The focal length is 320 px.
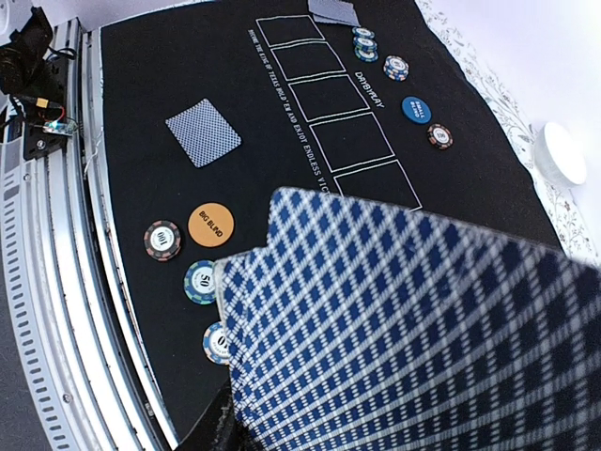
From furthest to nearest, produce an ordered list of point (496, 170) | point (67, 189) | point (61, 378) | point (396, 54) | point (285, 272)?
point (396, 54)
point (496, 170)
point (67, 189)
point (61, 378)
point (285, 272)

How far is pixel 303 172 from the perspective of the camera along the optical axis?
0.368 meters

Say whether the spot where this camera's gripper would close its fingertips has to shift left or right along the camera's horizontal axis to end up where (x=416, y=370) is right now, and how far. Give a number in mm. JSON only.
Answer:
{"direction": "right", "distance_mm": 17}

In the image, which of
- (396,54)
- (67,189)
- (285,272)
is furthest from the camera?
(396,54)

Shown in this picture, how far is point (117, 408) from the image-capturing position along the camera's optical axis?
0.814 feet

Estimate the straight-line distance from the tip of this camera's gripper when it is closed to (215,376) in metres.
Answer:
0.227

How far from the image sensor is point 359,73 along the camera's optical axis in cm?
44.1

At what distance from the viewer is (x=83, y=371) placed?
25.3 cm

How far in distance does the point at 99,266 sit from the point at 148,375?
0.424 ft

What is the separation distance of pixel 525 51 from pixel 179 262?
67.1cm

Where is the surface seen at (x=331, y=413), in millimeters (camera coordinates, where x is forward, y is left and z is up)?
(53, -6, -36)

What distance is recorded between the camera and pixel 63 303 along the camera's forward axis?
0.894ft

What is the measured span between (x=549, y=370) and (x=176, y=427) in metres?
0.327

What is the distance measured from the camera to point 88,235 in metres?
0.305

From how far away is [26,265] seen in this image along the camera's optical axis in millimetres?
274

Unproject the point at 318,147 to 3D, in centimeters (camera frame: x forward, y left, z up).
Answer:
(38.3, -2.0, 9.2)

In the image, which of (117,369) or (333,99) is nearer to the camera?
(117,369)

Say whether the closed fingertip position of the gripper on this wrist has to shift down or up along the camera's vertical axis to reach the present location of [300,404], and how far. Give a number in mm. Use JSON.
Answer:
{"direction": "up", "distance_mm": 17}

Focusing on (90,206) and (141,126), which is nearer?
(90,206)

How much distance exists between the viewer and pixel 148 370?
0.272 meters

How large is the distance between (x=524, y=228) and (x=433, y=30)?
1.407 ft

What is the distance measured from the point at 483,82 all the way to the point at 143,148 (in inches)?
23.17

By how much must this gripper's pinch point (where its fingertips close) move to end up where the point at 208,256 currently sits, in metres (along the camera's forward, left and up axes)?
(0.225, 0.097, 0.019)

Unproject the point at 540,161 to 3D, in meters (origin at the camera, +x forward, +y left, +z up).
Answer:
(0.420, -0.392, 0.103)

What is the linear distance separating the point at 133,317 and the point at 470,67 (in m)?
0.681

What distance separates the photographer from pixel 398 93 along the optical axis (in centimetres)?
44.2

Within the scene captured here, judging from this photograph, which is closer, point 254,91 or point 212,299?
point 212,299
